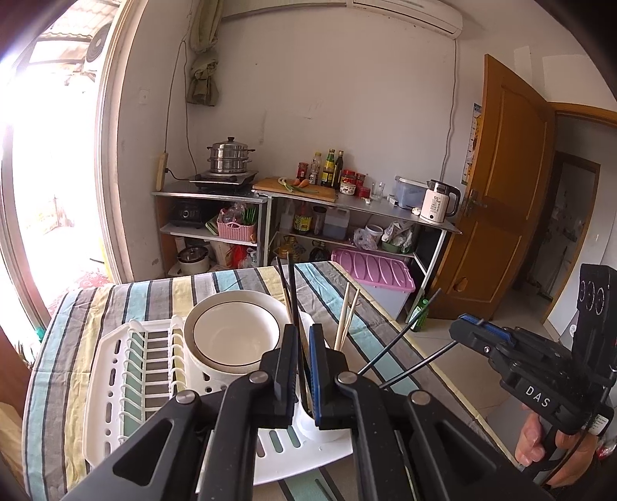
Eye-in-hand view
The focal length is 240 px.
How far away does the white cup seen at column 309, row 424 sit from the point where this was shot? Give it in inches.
8.8 inches
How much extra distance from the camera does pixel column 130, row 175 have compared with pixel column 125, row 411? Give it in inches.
29.5 inches
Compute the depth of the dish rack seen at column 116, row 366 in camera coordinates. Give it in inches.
10.2 inches
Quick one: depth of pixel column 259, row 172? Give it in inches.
60.9 inches
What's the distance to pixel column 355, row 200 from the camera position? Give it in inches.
52.6 inches
